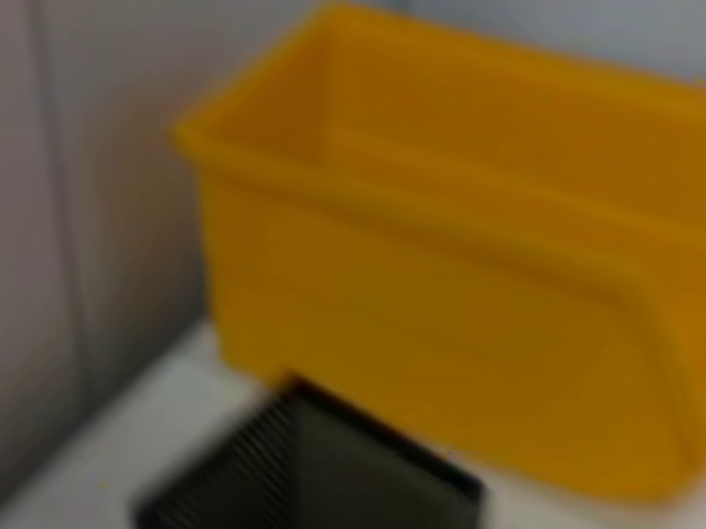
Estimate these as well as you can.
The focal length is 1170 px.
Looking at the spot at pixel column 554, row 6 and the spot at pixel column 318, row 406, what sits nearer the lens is the spot at pixel column 318, row 406.
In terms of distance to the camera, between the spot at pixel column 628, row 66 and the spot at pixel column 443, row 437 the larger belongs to the spot at pixel column 628, row 66.
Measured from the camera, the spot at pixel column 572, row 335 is 41.3 cm away.
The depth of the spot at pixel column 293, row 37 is 50.9 cm.
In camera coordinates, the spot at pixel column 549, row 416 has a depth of 44.3 cm.
